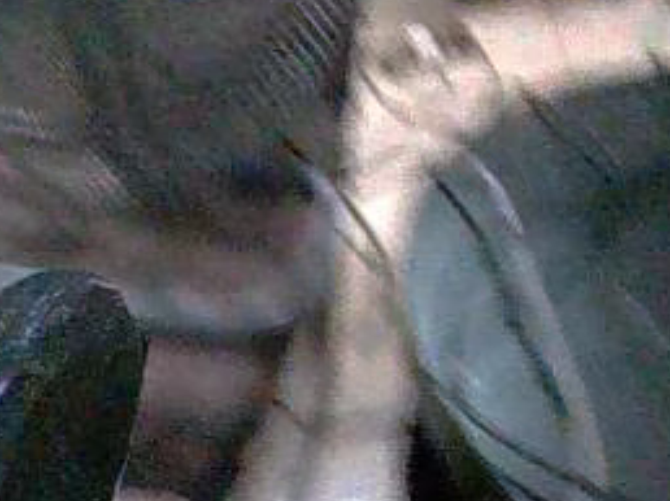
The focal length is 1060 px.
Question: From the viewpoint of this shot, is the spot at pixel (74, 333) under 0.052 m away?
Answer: nope

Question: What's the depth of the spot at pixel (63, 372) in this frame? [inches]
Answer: 3 in

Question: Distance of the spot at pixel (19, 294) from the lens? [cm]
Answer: 9 cm

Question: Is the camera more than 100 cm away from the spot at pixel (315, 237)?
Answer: nope

